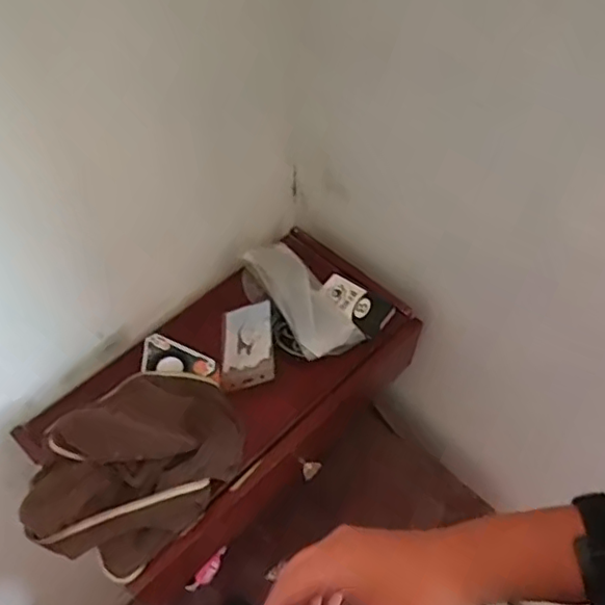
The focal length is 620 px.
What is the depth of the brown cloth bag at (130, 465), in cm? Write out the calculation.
Edges: (41, 546), (216, 386)
True size ≈ 22.7 cm
Apparent size = √((216 - 41)² + (546 - 386)²) = 237 px
Depth = focal length × true size / apparent size = 620 × 22.7 / 237 = 59.4 cm
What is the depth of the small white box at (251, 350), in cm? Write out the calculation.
Edges: (243, 306), (248, 388)
True size ≈ 9.2 cm
Apparent size = √((248 - 243)² + (388 - 306)²) = 82 px
Depth = focal length × true size / apparent size = 620 × 9.2 / 82 = 69.6 cm
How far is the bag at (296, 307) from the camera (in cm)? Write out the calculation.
Edges: (267, 245), (339, 353)
True size ≈ 15.0 cm
Apparent size = √((339 - 267)² + (353 - 245)²) = 130 px
Depth = focal length × true size / apparent size = 620 × 15.0 / 130 = 71.5 cm
